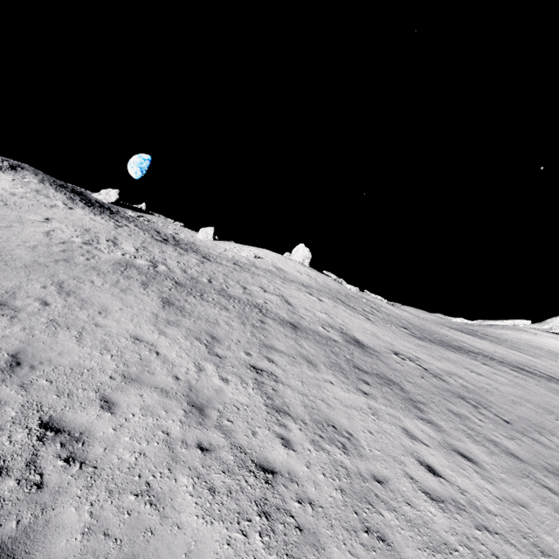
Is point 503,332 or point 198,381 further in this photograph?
point 503,332

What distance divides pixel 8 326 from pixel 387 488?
10470 mm

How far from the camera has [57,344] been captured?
24.7 ft

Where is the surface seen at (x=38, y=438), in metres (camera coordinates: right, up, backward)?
(-4.16, -2.74, -4.83)

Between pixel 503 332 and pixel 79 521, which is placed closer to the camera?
pixel 79 521

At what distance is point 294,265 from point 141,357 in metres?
31.9

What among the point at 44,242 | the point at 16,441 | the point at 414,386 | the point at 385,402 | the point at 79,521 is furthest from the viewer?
the point at 44,242

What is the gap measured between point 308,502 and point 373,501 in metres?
1.54

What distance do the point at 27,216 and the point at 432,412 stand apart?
89.4 feet

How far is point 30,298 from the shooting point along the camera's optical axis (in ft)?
30.8

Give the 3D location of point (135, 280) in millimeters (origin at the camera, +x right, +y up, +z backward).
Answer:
(-7530, -69, -14648)

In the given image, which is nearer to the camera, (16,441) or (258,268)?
(16,441)

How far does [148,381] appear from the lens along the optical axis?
733 centimetres

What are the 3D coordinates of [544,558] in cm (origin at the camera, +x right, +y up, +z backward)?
(550, -579, -580)

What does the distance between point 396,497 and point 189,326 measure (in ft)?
28.6

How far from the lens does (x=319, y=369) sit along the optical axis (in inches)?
450

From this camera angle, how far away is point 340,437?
25.0ft

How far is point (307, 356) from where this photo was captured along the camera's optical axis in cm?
1225

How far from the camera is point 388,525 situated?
5426 millimetres

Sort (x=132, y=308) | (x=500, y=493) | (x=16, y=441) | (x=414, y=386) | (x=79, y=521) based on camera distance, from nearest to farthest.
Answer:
1. (x=79, y=521)
2. (x=16, y=441)
3. (x=500, y=493)
4. (x=132, y=308)
5. (x=414, y=386)

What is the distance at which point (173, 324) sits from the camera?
36.6 feet

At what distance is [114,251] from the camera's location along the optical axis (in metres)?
18.7

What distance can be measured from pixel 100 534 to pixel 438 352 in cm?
2236
